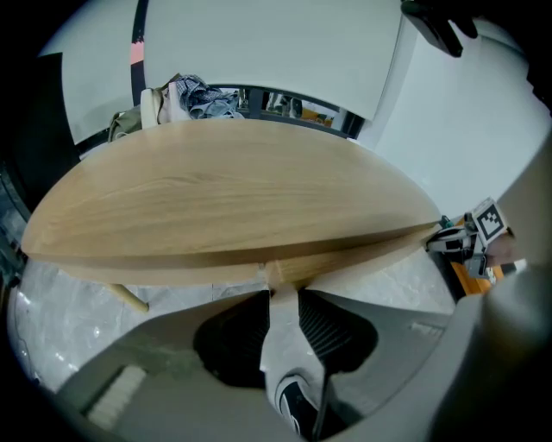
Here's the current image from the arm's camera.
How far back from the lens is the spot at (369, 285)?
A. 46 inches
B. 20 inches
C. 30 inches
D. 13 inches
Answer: B
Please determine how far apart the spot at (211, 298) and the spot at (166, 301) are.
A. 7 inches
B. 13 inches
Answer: A
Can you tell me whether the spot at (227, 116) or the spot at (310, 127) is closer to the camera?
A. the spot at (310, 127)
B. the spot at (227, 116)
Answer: B
